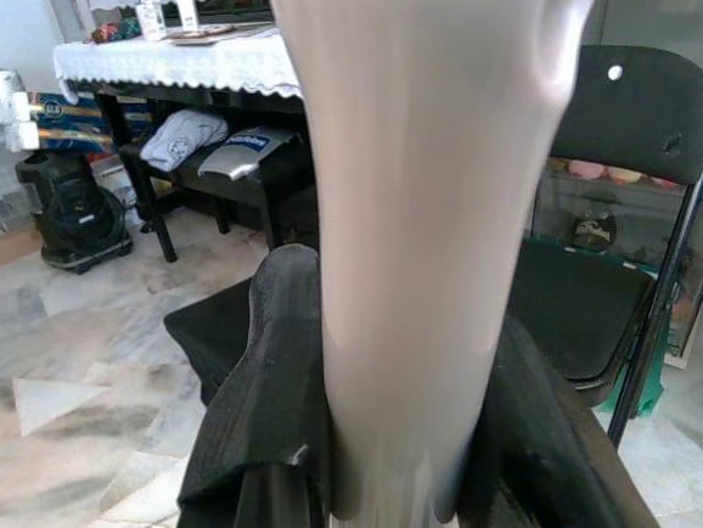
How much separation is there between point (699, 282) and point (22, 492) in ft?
4.915

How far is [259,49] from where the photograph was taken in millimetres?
1079

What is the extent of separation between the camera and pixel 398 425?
6.0cm

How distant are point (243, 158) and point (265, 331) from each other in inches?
47.69

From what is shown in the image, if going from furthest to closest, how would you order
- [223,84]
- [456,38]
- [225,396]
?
[223,84] → [225,396] → [456,38]

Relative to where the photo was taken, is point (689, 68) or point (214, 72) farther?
point (214, 72)

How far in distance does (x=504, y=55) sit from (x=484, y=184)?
0.043 ft

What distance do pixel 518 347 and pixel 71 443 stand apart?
1291 millimetres

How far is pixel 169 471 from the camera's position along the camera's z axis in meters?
1.024

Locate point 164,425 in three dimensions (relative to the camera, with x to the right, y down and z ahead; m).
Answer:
(-0.433, 0.374, 1.132)

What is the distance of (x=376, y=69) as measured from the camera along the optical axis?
0.050 m

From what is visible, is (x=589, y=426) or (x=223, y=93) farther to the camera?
(x=223, y=93)

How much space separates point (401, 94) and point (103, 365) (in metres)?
1.471

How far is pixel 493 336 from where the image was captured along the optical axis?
0.059m

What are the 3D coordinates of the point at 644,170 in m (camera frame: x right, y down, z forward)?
(0.447, -0.142, 0.755)

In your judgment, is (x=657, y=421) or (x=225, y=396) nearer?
(x=225, y=396)

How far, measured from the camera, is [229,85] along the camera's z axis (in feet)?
3.897

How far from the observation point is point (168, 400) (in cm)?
119.5

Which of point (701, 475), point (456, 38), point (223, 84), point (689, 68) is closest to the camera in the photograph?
point (456, 38)

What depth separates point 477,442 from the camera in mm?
66

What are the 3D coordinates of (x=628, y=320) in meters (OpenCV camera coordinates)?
(0.409, 0.084, 0.729)

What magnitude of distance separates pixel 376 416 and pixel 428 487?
1.5 cm

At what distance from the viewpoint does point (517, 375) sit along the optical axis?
0.066 m
